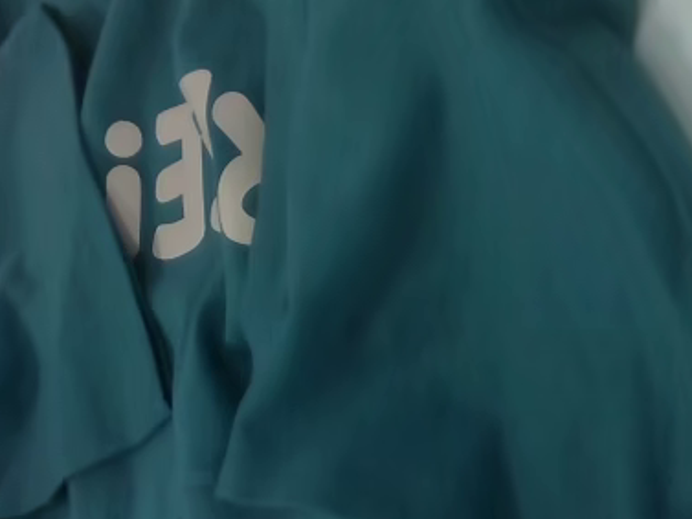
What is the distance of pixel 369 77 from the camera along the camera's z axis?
28.1 centimetres

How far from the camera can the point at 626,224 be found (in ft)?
0.758

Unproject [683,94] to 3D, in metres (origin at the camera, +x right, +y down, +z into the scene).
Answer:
(0.073, -0.036, 0.239)

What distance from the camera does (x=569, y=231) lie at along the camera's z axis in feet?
0.796

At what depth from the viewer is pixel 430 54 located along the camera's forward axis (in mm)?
267

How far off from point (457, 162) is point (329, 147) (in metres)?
0.039

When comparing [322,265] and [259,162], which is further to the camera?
[259,162]

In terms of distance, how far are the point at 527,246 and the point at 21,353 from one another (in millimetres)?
284

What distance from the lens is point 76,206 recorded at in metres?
0.433

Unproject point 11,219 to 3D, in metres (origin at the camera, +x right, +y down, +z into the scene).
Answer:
(-0.139, -0.017, 0.480)

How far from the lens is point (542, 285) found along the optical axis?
0.250 meters

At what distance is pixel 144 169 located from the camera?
420mm

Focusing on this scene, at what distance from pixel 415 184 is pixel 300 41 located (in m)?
0.068

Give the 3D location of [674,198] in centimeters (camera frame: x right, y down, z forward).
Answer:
(6.8, -1.3, 22.6)

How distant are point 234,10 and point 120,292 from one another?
11.2 centimetres

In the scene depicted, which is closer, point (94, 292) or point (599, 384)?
point (599, 384)

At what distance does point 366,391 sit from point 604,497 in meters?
0.072

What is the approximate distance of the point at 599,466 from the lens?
0.777 feet

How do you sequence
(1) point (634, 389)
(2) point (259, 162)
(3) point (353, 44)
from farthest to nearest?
(2) point (259, 162), (3) point (353, 44), (1) point (634, 389)

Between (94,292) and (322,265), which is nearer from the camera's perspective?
(322,265)

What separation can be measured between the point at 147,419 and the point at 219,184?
96 mm

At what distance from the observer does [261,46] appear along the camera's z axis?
353 mm

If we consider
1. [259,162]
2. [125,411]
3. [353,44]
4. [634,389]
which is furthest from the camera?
[125,411]
